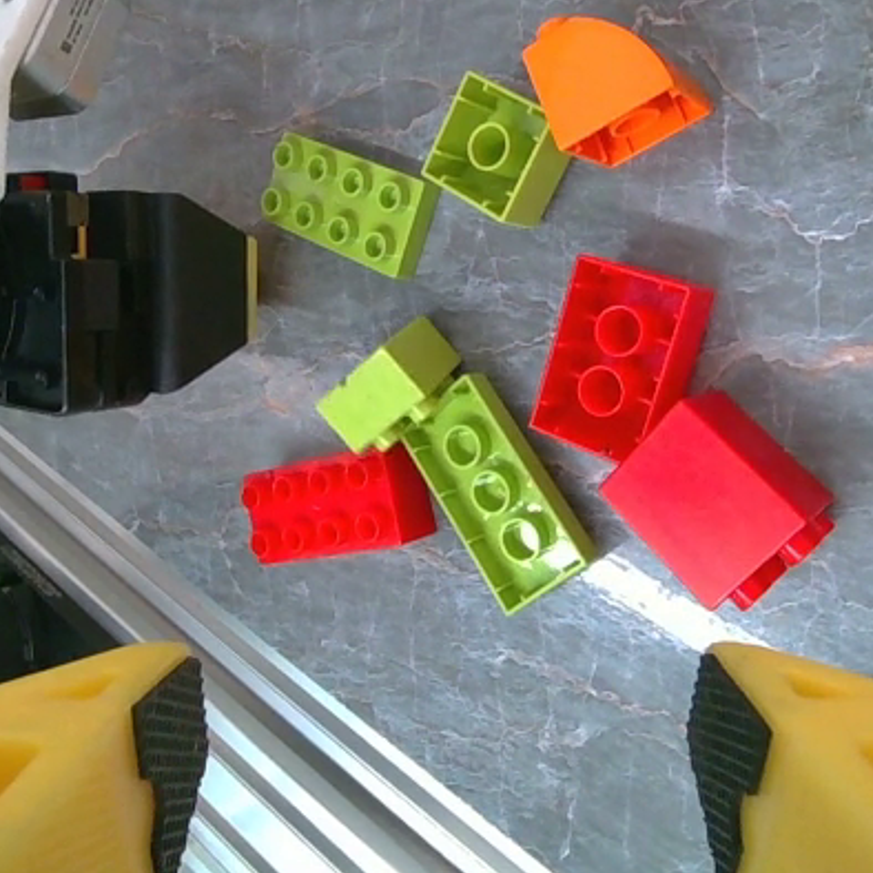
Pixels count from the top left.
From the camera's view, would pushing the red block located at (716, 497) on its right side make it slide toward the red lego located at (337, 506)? yes
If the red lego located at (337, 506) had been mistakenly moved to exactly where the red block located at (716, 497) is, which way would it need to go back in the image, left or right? left
